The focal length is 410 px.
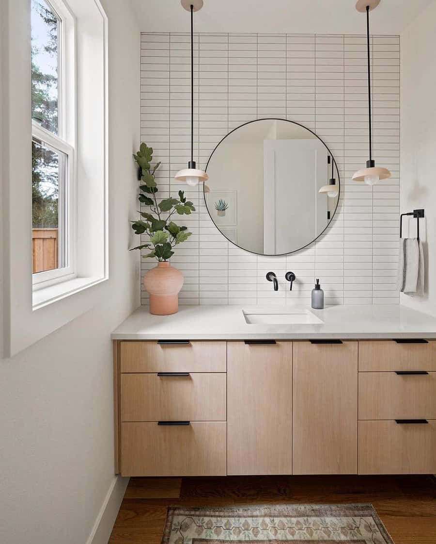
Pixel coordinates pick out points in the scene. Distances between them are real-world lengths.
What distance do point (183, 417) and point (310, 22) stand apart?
7.70ft

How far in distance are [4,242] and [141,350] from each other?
1.16 meters

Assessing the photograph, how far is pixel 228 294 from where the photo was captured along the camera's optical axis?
2682mm

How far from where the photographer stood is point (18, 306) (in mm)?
932

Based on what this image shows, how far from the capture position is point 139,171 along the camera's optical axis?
253 centimetres

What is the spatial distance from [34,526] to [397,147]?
2.69m

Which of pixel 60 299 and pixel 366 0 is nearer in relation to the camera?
pixel 60 299

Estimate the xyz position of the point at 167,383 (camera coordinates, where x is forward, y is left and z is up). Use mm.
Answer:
(1962, 238, -529)

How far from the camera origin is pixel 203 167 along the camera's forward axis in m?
2.64

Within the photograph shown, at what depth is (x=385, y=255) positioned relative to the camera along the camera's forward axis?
2.68m

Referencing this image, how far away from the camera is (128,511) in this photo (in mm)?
1974

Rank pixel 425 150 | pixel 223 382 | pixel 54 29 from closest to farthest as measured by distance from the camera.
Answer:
pixel 54 29 < pixel 223 382 < pixel 425 150

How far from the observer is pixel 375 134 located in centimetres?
264

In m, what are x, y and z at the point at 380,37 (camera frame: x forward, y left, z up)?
(2.61, -1.02, 1.48)

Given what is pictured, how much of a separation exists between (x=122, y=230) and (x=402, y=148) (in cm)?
181

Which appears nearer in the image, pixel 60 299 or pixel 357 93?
pixel 60 299

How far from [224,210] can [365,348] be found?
3.93 ft

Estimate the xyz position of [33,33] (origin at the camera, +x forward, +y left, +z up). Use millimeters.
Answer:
(1331, 594, 768)

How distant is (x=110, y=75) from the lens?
1.81 meters

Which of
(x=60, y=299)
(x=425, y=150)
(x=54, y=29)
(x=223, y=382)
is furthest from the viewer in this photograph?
(x=425, y=150)

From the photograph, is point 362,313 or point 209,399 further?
point 362,313

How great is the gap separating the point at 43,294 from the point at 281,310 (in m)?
1.62

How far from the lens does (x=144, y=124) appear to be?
2.61 m
